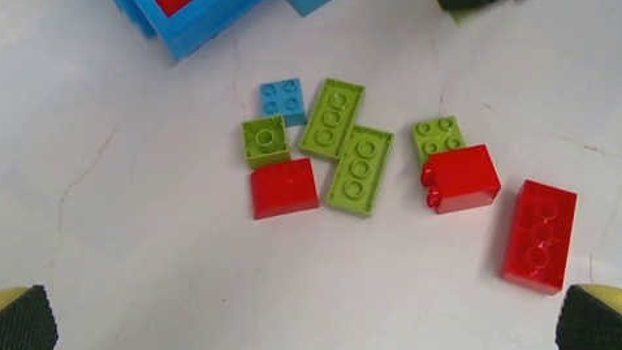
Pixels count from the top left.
- Which should a helper touch first if told to work through the objects from left to right in this photo, the long lime brick at (340, 99) or the red rectangular plastic brick at (543, 223)?
- The long lime brick
- Does moving the red rectangular plastic brick at (543, 223) a short way to the right in the image take it farther from the lime square brick at (264, 134)?
- Yes
